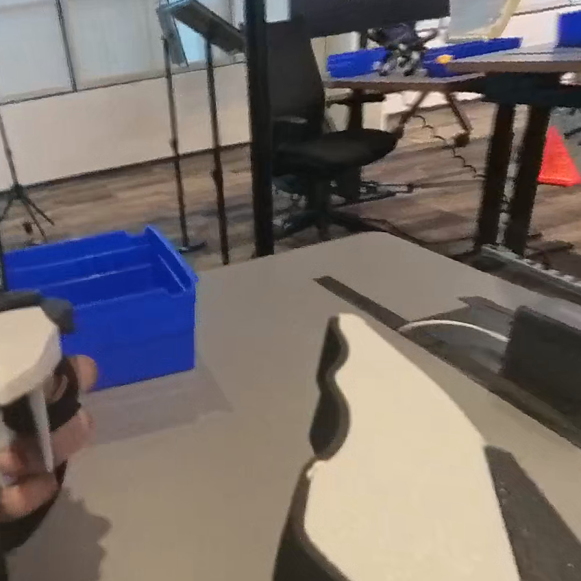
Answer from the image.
the point at (86, 268) depth estimate ... 2.2 feet
the point at (42, 103)-the point at (508, 275) closer to camera ... the point at (508, 275)
the point at (44, 209)/the point at (566, 241) closer to camera ... the point at (566, 241)
the point at (43, 499) depth ... 0.8 feet
the point at (418, 225) depth from viewpoint ... 10.8 feet
